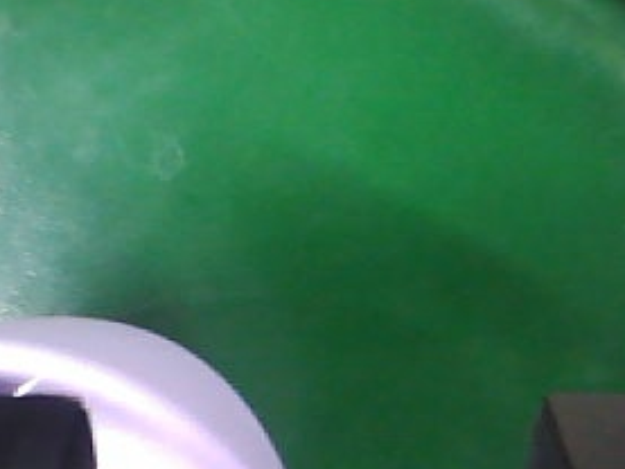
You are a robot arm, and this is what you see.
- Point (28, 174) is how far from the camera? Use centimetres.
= 20.6
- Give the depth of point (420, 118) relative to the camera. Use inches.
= 8.3
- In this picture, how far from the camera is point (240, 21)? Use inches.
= 8.1
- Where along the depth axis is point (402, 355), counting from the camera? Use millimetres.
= 212
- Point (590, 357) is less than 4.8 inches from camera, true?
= no
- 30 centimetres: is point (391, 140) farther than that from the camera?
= no
